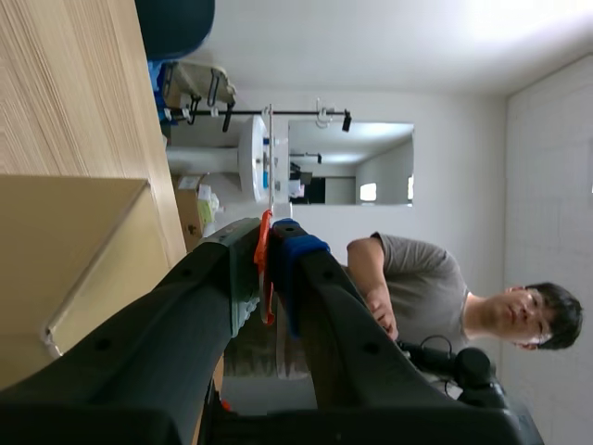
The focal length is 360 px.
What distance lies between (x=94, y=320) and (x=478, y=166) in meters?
2.62

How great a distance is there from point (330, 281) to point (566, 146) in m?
2.33

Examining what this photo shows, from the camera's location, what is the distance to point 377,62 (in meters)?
1.94

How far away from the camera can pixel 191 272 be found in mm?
90

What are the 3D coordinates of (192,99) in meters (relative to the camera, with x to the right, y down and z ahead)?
(-0.678, -0.745, 2.228)

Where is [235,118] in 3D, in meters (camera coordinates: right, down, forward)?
(-0.429, -0.661, 2.342)

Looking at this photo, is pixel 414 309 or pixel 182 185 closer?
pixel 414 309

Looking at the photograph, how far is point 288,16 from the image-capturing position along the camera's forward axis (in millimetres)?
1524

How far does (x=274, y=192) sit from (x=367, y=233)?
684 millimetres

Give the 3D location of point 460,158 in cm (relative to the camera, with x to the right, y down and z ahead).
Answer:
(105.0, -40.8, 240.0)

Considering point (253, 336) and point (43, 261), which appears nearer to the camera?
point (43, 261)

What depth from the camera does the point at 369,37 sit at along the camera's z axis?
1.69 meters

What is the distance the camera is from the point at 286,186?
8.022 ft

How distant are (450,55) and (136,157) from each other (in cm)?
186.2

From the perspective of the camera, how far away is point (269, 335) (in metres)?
1.12

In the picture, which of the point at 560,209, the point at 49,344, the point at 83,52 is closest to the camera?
the point at 49,344

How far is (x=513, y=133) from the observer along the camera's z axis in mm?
2315

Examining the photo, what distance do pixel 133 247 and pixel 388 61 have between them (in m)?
2.04

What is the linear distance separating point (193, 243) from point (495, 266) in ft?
6.54

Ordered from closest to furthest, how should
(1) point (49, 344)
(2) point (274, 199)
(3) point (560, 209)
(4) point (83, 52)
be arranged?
(1) point (49, 344)
(4) point (83, 52)
(3) point (560, 209)
(2) point (274, 199)

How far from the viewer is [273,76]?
84.99 inches

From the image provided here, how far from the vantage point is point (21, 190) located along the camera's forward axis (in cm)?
17.3

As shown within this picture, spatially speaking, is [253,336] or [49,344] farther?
[253,336]
